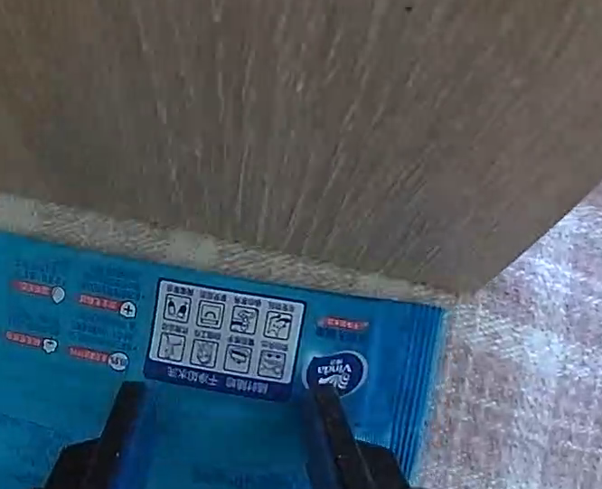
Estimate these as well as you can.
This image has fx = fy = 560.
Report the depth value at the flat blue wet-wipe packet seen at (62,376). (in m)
0.119m

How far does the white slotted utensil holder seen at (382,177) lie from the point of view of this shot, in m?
I can't find the white slotted utensil holder in this picture.

